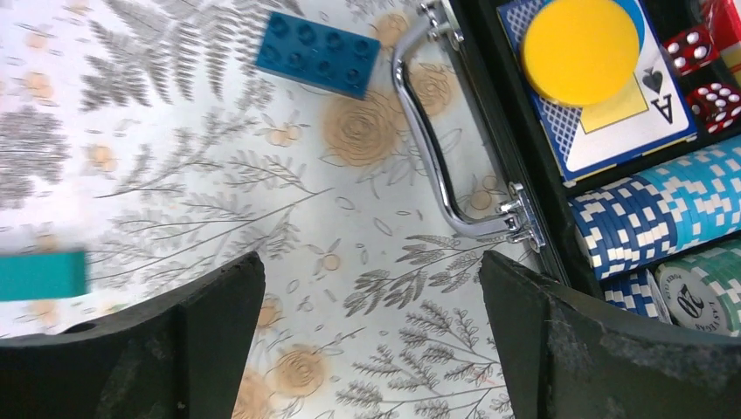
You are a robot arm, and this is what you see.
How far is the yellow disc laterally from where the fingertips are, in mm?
92 mm to the right
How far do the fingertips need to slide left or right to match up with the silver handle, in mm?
62 mm to the right
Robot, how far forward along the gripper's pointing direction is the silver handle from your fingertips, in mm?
45 mm
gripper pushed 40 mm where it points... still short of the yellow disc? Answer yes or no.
yes
